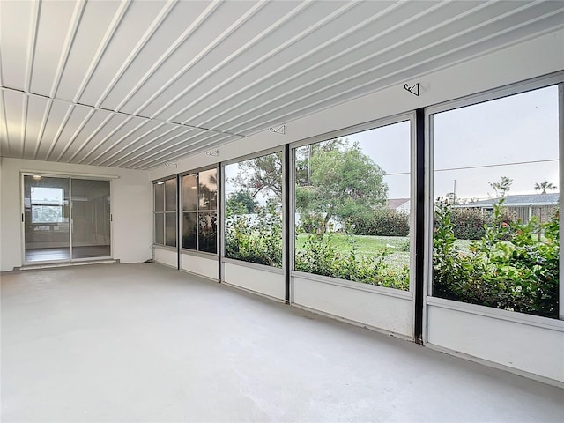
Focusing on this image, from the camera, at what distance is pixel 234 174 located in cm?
616

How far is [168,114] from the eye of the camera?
4.40 metres

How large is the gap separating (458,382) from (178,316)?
3272 millimetres

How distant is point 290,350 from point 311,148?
2765 millimetres

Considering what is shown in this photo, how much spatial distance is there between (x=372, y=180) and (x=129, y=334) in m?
3.39

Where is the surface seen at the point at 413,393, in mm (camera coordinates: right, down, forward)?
(1005, 1388, 2363)

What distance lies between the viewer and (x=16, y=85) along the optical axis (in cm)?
346

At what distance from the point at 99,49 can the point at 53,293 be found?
184 inches

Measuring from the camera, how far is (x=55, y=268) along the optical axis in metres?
8.02

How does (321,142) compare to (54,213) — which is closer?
(321,142)

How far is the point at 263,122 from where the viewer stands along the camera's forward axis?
4785 mm

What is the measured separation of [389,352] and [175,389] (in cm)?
199

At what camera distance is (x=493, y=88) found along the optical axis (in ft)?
9.14

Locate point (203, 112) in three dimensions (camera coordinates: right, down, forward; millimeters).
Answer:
(-1100, -1382, 4320)

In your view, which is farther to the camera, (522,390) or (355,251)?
(355,251)

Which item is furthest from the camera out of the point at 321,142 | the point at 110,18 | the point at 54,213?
the point at 54,213

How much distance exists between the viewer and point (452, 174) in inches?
123

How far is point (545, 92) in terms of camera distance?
8.45 ft

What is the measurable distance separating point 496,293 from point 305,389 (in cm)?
193

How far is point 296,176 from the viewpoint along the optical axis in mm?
4781

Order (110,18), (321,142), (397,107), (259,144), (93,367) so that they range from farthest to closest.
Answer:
1. (259,144)
2. (321,142)
3. (397,107)
4. (93,367)
5. (110,18)

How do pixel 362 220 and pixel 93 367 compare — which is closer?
pixel 93 367

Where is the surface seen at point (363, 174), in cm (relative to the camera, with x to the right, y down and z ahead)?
(104, -48, 395)
